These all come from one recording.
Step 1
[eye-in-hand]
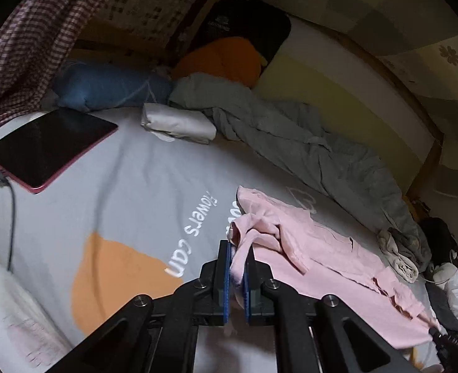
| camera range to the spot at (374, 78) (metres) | 0.847 |
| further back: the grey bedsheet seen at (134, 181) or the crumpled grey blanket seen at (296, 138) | crumpled grey blanket |
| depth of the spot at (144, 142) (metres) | 0.340 |
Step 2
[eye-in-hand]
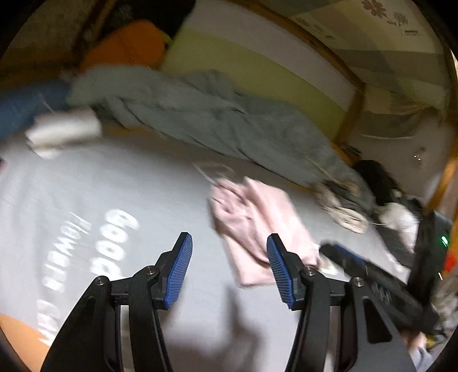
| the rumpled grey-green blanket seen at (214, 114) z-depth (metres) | 0.610 |
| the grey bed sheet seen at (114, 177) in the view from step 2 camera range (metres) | 0.249 |
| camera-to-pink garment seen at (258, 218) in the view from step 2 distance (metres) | 0.244 |
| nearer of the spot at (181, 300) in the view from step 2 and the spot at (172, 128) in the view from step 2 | spot at (181, 300) in the view from step 2 |
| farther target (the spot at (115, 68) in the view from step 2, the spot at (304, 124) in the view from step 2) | spot at (304, 124) in the view from step 2 |
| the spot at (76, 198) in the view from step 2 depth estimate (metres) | 0.173 |
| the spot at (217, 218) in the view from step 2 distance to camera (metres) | 0.268 |
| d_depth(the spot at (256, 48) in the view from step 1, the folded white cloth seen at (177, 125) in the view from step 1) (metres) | 0.495 |
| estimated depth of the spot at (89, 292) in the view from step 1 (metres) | 0.103 |
